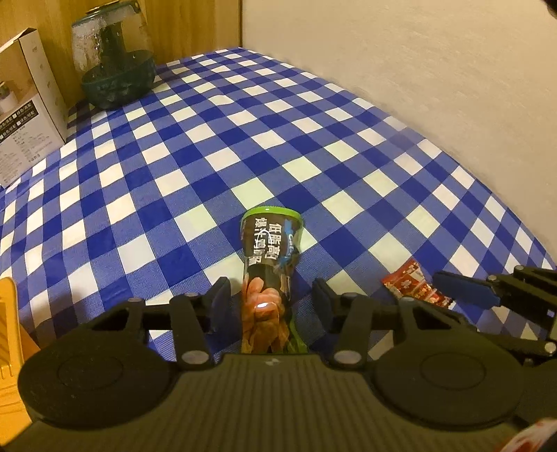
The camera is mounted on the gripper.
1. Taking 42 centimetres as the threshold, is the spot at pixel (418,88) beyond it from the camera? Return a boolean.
false
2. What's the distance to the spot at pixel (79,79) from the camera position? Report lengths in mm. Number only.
270
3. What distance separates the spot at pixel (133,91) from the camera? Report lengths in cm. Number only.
31.8
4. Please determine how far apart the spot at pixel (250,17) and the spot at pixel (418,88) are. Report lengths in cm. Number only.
38.2
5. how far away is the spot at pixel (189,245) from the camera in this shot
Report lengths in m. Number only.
0.190
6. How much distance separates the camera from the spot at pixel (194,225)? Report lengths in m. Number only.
0.201
